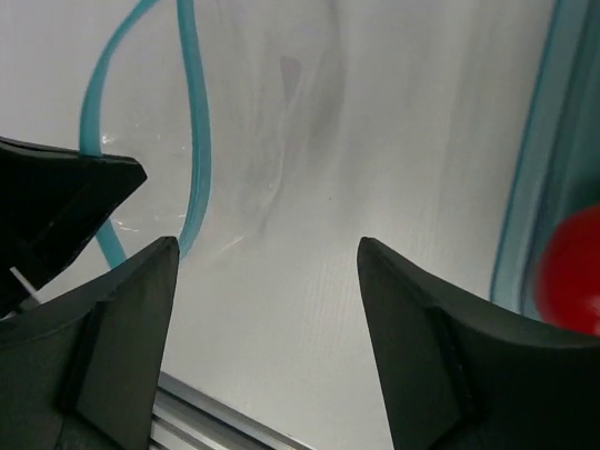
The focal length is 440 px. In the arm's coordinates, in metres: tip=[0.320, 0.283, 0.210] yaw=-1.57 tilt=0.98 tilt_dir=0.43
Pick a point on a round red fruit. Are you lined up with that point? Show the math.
Round red fruit: at (585, 267)
Spot straight below the gripper: (409, 213)
Offset right in the picture: about 0.098 m
Offset up in the picture: about -0.015 m
Picture right, in the arm's axes = (cos(yaw), sin(yaw)) = (cos(-1.57), sin(-1.57)) = (0.001, -1.000)
Picture up, in the arm's axes = (-sin(yaw), cos(yaw)) = (1.000, 0.001)
Move = offset right * picture right + offset up * picture up = 0.098 * (0.001, -1.000) + (-0.015) * (1.000, 0.001) = (-0.015, -0.098) m
Goal = tip + move = (0.320, 0.283) + (-0.015, -0.098) = (0.305, 0.185) m
Length of the move = sqrt((-0.015)^2 + (-0.098)^2) = 0.099 m
Lined up (within 0.02 m)? 0.099 >= 0.02, so no
